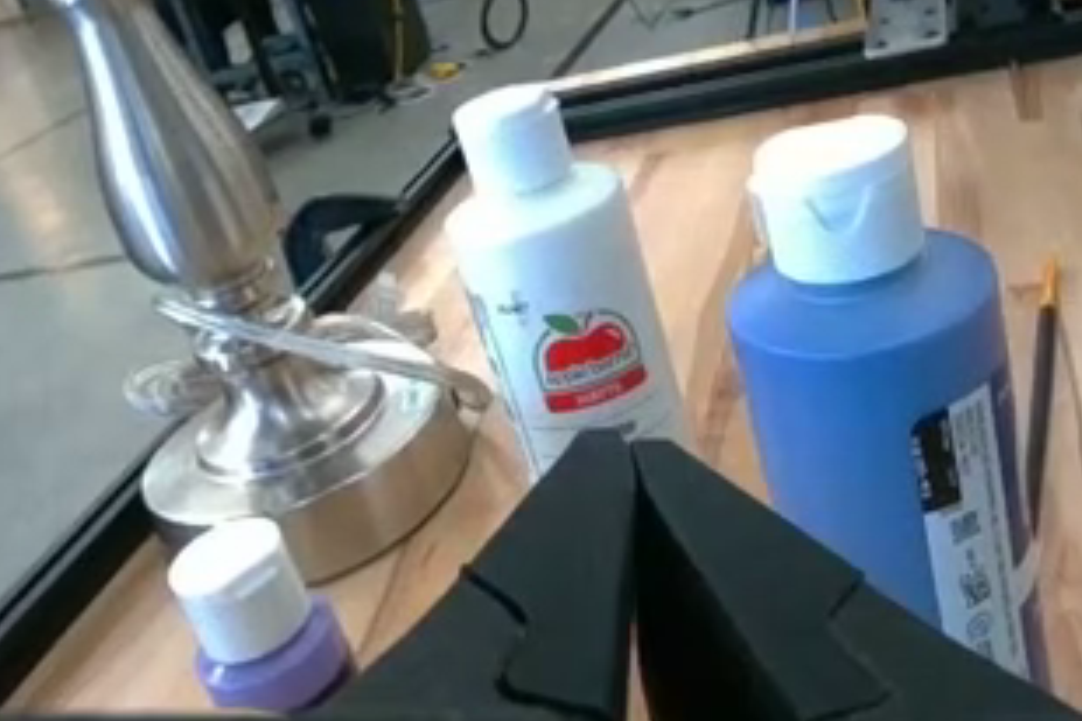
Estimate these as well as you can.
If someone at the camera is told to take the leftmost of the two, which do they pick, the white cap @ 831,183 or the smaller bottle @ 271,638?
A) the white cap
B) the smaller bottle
B

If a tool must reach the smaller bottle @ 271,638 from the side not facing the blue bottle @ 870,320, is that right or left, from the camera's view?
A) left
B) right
A

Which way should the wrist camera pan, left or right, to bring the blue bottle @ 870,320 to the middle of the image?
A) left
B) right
B

